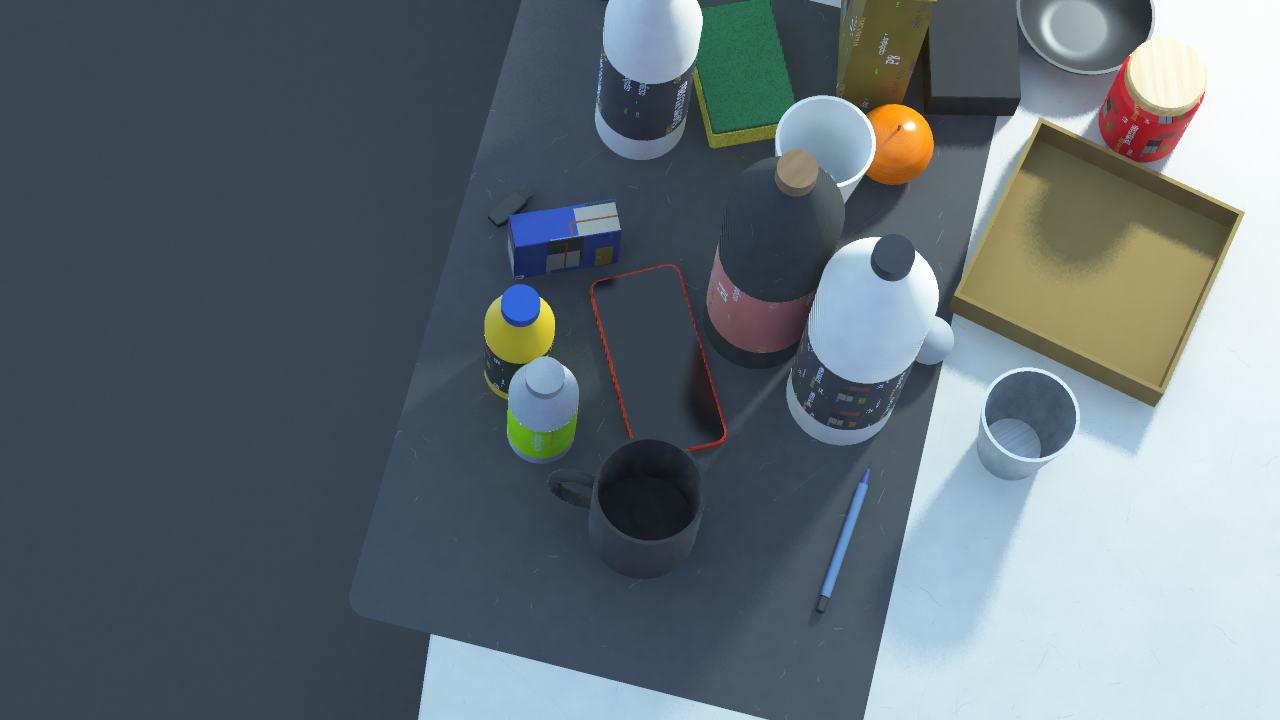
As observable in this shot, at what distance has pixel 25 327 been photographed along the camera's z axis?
2.957 m

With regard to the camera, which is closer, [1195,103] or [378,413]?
[1195,103]

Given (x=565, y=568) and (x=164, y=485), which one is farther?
(x=164, y=485)

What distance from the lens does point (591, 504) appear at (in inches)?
85.07

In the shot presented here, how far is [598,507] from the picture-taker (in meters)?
2.120

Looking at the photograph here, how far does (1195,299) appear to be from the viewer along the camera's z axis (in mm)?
2311

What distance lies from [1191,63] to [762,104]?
35.1 cm

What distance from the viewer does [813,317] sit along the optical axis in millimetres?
2086

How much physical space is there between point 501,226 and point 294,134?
0.805m

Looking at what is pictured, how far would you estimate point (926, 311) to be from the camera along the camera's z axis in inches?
80.08

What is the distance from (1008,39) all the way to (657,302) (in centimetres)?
37.5

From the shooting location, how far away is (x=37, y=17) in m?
3.076

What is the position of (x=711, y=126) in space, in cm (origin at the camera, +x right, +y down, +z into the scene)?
(5.9, -19.3, 230.5)

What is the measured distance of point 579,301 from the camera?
7.490ft

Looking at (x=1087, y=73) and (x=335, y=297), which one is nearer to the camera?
(x=1087, y=73)

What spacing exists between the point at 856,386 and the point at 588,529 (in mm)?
255

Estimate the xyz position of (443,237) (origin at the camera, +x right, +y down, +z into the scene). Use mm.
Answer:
(-212, -132, 3017)
